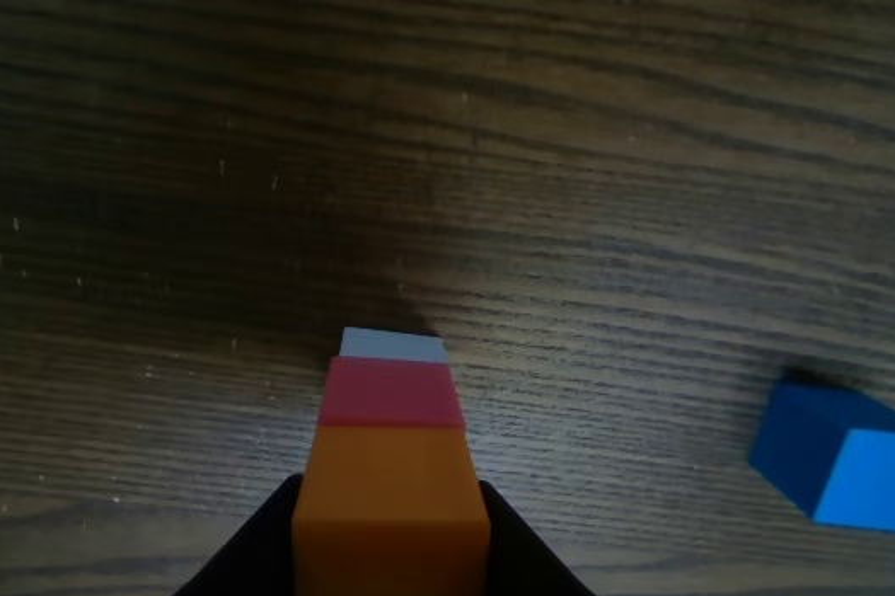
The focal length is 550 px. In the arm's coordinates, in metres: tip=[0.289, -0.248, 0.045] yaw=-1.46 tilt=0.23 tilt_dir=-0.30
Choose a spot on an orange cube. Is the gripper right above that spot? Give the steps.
Orange cube: pixel (391, 486)
Spot straight below the gripper: (383, 512)
Gap right in the image ≈ 0.000 m
Gap up in the image ≈ 0.013 m
Image right, in the arm's axes = (cos(yaw), sin(yaw)) = (cos(-1.46), sin(-1.46)) = (0.111, -0.994)
Image up, in the arm's axes = (-sin(yaw), cos(yaw)) = (0.994, 0.111)
Move = gap right * image right + gap up * image up = 0.000 * (0.111, -0.994) + 0.013 * (0.994, 0.111) = (0.013, 0.001) m
New position = tip + move = (0.289, -0.248) + (0.013, 0.001) = (0.302, -0.247) m
Length of the move = sqrt(0.013^2 + 0.001^2) = 0.013 m
Lined up (within 0.02 m)? 0.013 < 0.02, so yes
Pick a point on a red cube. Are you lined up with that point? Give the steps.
Red cube: pixel (391, 394)
Spot straight below the gripper: (383, 512)
Gap right in the image ≈ 0.002 m
Gap up in the image ≈ 0.017 m
Image right, in the arm's axes = (cos(yaw), sin(yaw)) = (cos(-1.46), sin(-1.46)) = (0.111, -0.994)
Image up, in the arm's axes = (-sin(yaw), cos(yaw)) = (0.994, 0.111)
Move = gap right * image right + gap up * image up = 0.002 * (0.111, -0.994) + 0.017 * (0.994, 0.111) = (0.017, 0.000) m
New position = tip + move = (0.289, -0.248) + (0.017, 0.000) = (0.306, -0.248) m
Length of the move = sqrt(0.017^2 + 0.000^2) = 0.017 m
Lined up (within 0.02 m)? 0.017 < 0.02, so yes
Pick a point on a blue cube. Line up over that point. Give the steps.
Blue cube: pixel (846, 453)
Spot straight below the gripper: (383, 512)
Gap right in the image ≈ 0.109 m
Gap up in the image ≈ -0.007 m, after correcting for the viewing angle (in raw pixels, the point is above the landing spot)
Image right, in the arm's axes = (cos(yaw), sin(yaw)) = (cos(-1.46), sin(-1.46)) = (0.111, -0.994)
Image up, in the arm's axes = (-sin(yaw), cos(yaw)) = (0.994, 0.111)
Move = gap right * image right + gap up * image up = 0.109 * (0.111, -0.994) + (-0.007) * (0.994, 0.111) = (0.005, -0.109) m
New position = tip + move = (0.289, -0.248) + (0.005, -0.109) = (0.294, -0.357) m
Length of the move = sqrt(0.005^2 + (-0.109)^2) = 0.109 m
Lined up before the move (within 0.02 m)? 0.109 >= 0.02, so no
